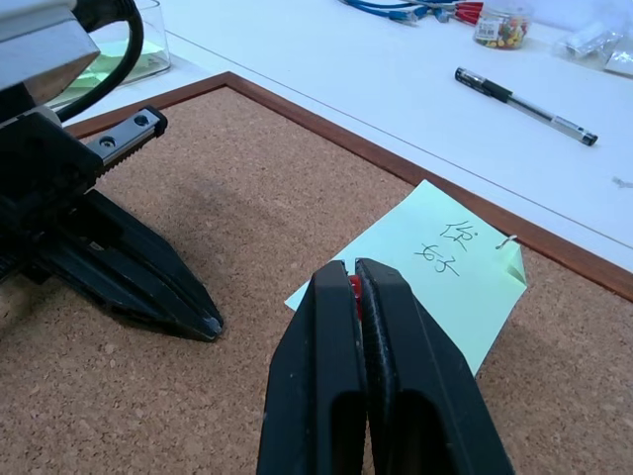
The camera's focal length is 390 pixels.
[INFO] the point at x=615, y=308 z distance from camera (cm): 17.6
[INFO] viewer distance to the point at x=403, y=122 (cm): 31.8
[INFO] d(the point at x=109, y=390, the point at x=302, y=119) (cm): 21.0
